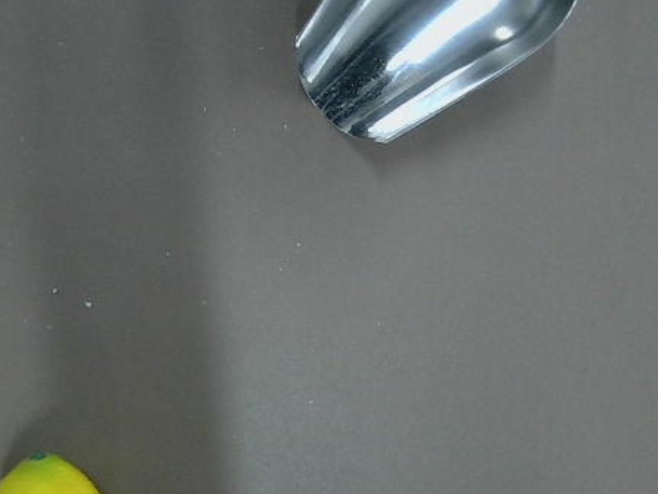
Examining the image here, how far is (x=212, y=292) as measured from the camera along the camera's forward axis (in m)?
0.370

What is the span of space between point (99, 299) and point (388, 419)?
0.171 m

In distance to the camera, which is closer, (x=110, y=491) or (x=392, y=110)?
(x=392, y=110)

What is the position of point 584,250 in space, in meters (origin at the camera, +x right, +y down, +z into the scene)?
(0.137, 0.002, 0.373)

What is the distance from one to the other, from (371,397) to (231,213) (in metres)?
0.127

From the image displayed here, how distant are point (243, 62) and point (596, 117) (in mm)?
189

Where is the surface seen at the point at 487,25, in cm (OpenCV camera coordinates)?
(7.8, -10.9, 33.5)

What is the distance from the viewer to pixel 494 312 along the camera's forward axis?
0.376m

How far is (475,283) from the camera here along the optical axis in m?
0.374

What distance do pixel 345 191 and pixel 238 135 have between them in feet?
0.211

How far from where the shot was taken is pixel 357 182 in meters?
0.365

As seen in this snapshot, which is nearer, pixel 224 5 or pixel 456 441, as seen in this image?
pixel 224 5

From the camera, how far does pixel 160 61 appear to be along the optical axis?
35.5 cm

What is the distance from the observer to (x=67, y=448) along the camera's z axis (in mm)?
379

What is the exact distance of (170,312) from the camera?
1.218 ft

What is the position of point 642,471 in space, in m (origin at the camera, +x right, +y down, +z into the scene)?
(0.173, 0.124, 0.389)

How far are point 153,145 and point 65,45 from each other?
69 millimetres

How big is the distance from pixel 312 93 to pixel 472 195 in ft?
0.331

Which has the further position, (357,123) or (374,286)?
(374,286)

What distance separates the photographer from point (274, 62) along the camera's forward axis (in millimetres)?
356

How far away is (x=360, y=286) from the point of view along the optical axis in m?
0.372
